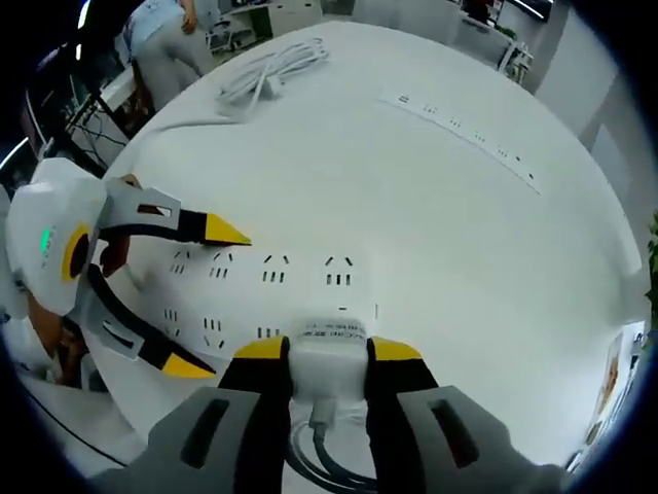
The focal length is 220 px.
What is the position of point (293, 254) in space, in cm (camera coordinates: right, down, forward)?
(-2.6, 0.6, 16.1)

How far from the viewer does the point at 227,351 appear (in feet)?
0.459

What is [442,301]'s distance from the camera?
164mm

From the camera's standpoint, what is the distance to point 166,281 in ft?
0.510

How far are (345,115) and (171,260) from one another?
26.2 centimetres

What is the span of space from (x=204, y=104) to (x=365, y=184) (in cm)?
34.6

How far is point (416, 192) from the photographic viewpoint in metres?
0.201

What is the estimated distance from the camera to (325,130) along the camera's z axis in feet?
0.775

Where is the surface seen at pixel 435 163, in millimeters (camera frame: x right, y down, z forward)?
(122, -95, 214)

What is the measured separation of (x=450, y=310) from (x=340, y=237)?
0.384ft

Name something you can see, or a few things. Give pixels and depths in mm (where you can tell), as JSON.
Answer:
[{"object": "strip", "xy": [267, 273], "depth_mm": 154}, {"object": "charger", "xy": [327, 334], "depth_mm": 100}, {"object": "coiled white cable", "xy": [272, 67]}, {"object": "person", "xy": [159, 41]}]

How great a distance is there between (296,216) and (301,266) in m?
0.058

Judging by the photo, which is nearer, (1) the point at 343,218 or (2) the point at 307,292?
(2) the point at 307,292

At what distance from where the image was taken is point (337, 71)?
0.299 metres

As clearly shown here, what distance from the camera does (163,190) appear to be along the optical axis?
0.728 feet

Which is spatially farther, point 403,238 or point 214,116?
point 214,116

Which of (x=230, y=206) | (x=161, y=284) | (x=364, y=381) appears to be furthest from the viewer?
(x=230, y=206)

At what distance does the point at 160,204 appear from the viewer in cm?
11.7
